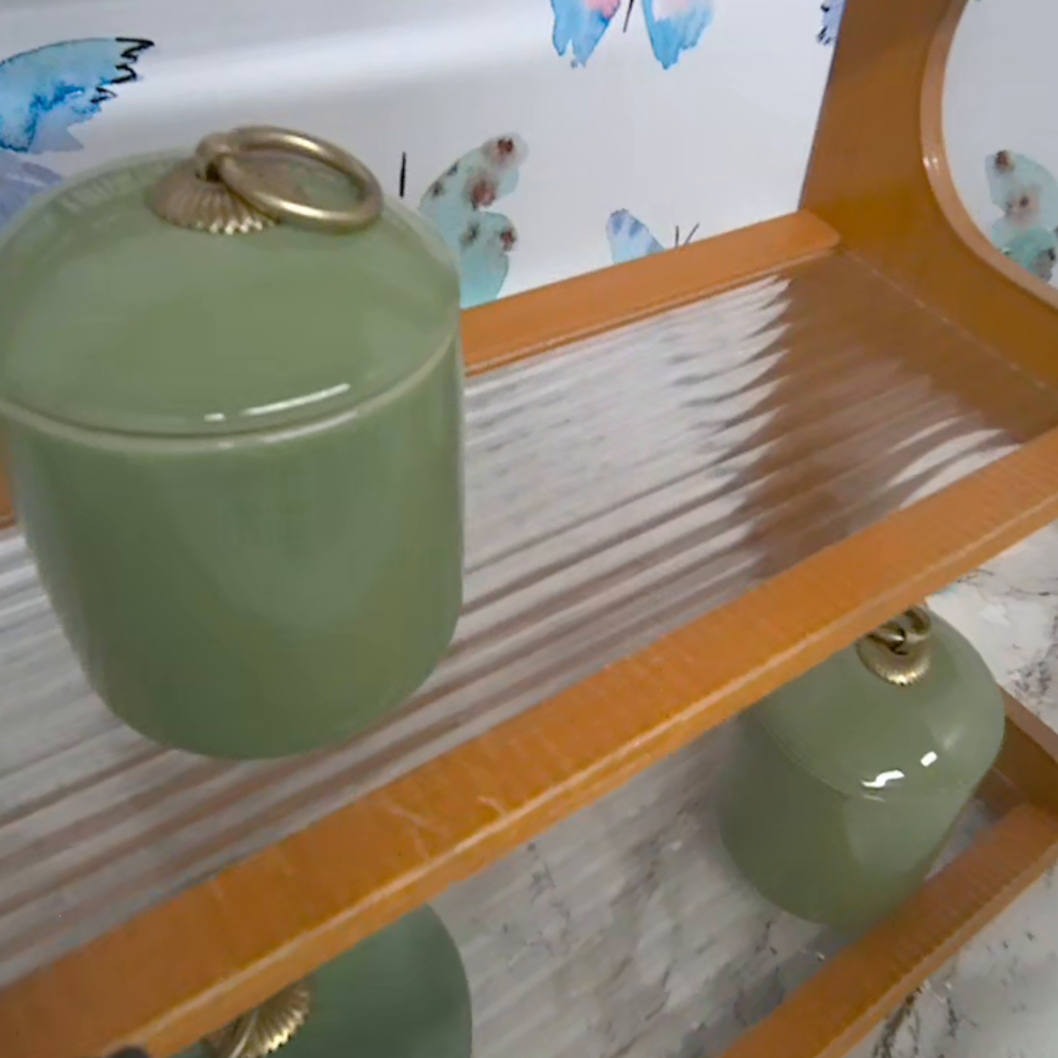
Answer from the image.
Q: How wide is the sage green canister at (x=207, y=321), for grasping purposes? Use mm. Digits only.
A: 69
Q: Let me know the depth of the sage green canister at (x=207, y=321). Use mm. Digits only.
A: 137
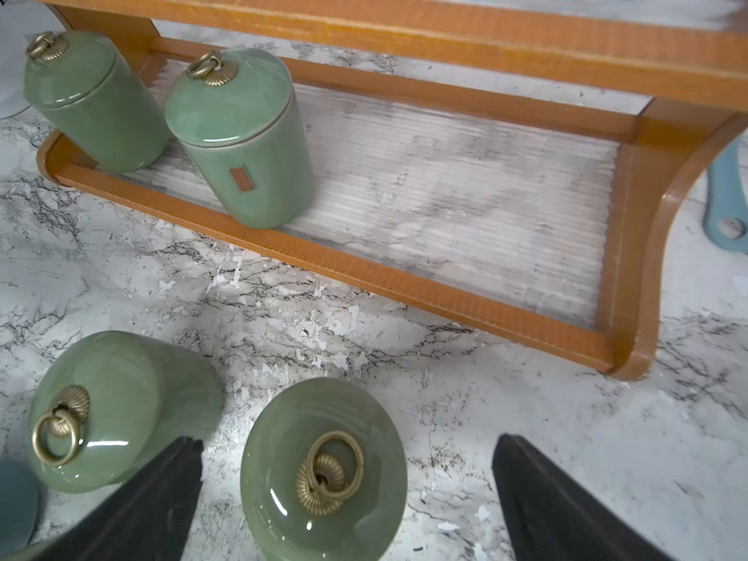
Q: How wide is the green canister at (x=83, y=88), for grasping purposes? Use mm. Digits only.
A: 69
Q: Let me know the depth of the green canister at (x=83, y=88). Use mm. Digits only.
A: 218
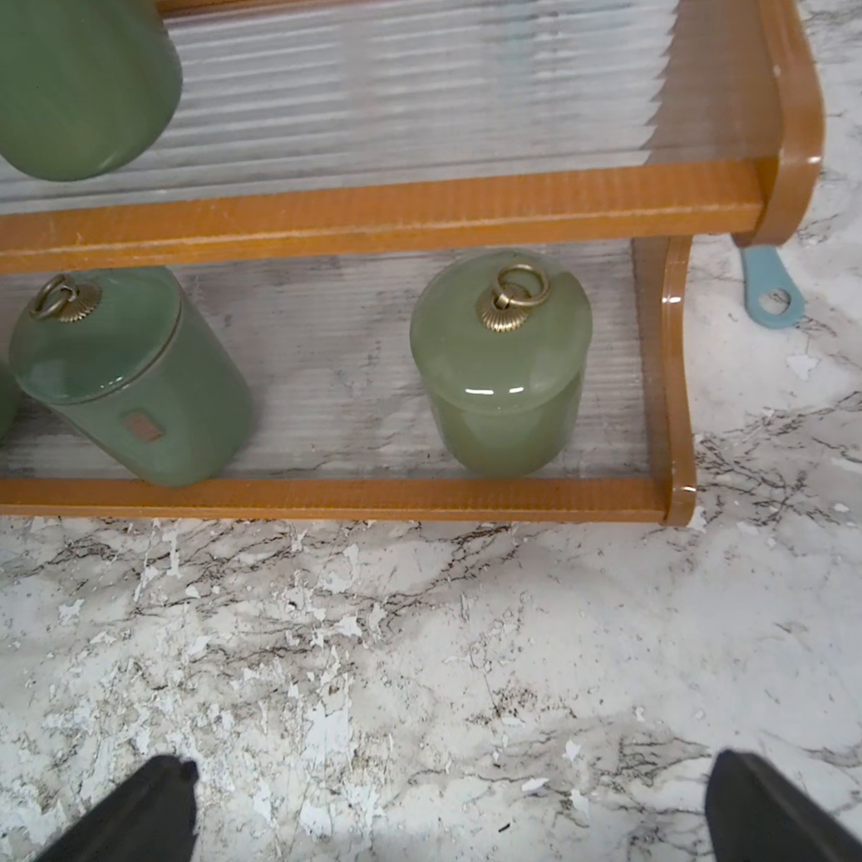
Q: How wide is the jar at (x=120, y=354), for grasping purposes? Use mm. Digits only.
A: 74
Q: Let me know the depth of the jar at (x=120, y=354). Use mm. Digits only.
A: 237
